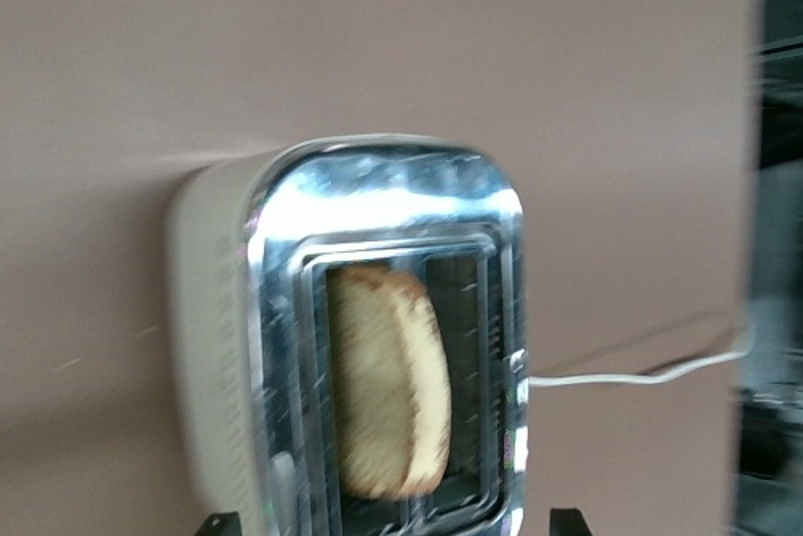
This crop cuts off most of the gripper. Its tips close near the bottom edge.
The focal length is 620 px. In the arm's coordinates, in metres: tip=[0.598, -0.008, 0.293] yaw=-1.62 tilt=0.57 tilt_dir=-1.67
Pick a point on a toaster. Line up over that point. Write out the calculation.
Toaster: at (218, 349)
Going straight down, the gripper lands at: (258, 411)
Gap right in the picture ~ -0.003 m
Gap up in the picture ~ 0.019 m
Picture right, in the arm's axes = (cos(yaw), sin(yaw)) = (cos(-1.62), sin(-1.62)) = (-0.049, -0.999)
Picture up, in the arm's axes = (-sin(yaw), cos(yaw)) = (0.999, -0.049)
Move = gap right * picture right + gap up * picture up = -0.003 * (-0.049, -0.999) + 0.019 * (0.999, -0.049) = (0.019, 0.002) m
Target = tip + move = (0.598, -0.008) + (0.019, 0.002) = (0.617, -0.006) m
Distance to move = sqrt(0.019**2 + 0.002**2) = 0.019 m
Lined up before moving (within 0.02 m)? 0.019 < 0.02, so yes
